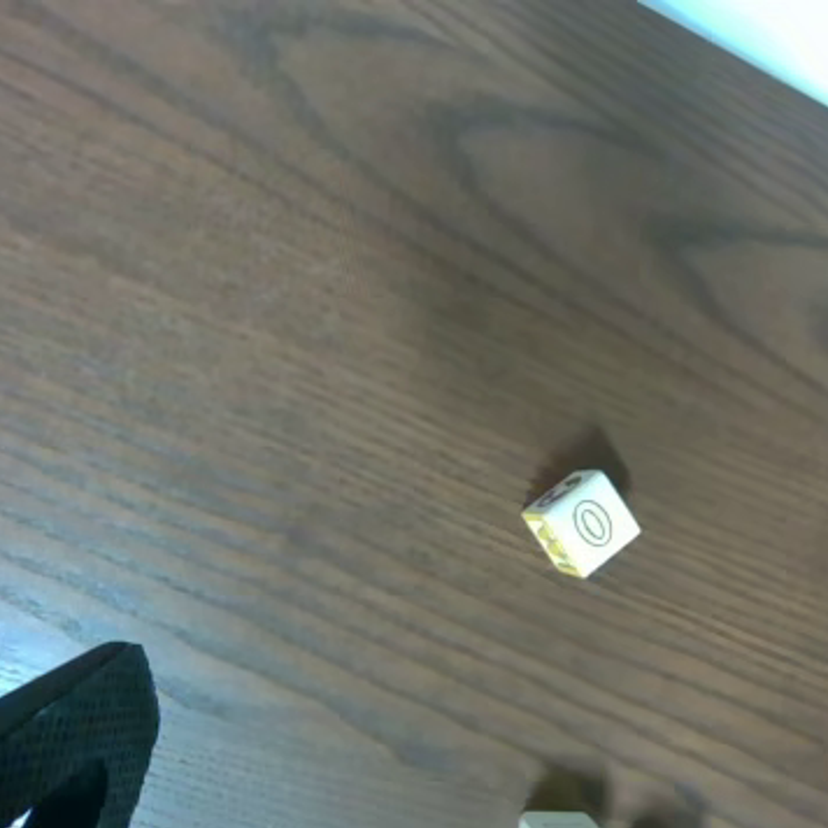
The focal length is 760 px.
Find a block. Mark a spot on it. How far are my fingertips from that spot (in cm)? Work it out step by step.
Where the fingertips would meet: pixel (486, 687), depth ≈ 9.5 cm
Block: pixel (577, 519), depth ≈ 29.1 cm
Ahead = object depth - fingertip depth = 29.1 - 9.5 = 19.6 cm
Right of the fingertips ≈ 3.3 cm
Down from the fingertips ≈ 0.5 cm
Total distance = sqrt(ahead^2 + right^2 + down^2) = sqrt(19.6^2 + 3.3^2 + 0.5^2) = 19.9 cm
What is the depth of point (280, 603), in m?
0.288
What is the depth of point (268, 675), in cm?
28.4
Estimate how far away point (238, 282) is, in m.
0.293
